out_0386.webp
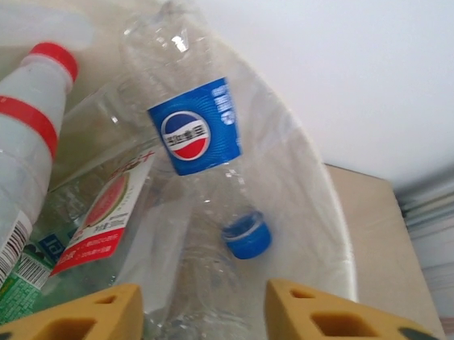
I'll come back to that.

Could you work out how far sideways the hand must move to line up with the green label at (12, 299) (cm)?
10.6 left
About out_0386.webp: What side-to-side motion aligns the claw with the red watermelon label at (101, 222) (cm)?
5.4 left
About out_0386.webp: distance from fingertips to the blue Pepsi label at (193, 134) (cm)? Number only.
9.1
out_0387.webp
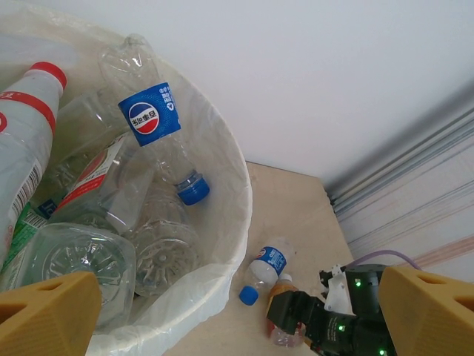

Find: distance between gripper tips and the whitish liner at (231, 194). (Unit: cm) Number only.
16.0
